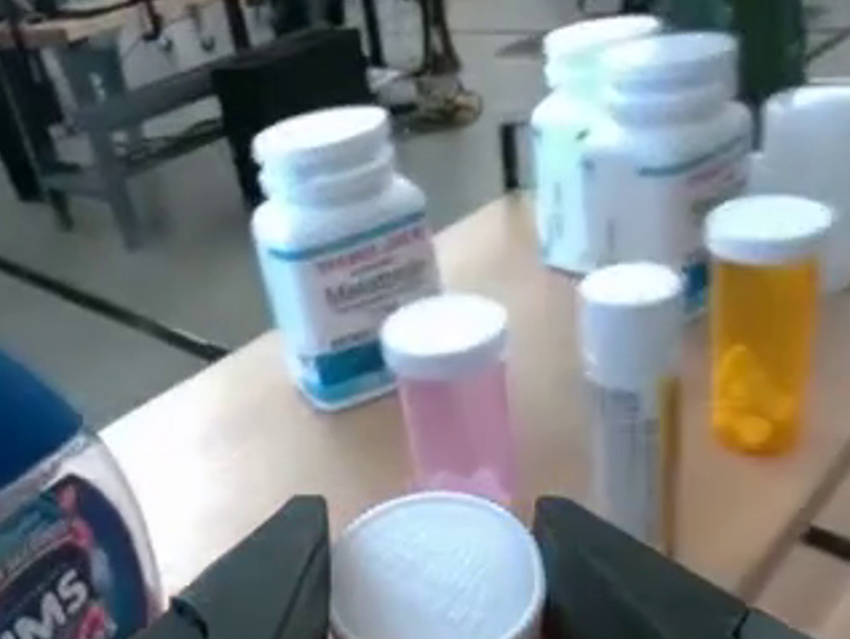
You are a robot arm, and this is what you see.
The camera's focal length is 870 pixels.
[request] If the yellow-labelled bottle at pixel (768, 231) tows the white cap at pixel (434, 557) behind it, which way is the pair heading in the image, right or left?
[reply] right
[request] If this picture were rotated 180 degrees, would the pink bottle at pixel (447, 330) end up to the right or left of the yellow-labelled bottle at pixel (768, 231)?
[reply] right
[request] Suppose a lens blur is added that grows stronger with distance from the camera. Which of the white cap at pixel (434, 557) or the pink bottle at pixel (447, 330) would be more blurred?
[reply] the pink bottle
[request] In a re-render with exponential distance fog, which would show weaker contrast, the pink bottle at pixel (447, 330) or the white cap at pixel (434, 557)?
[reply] the pink bottle
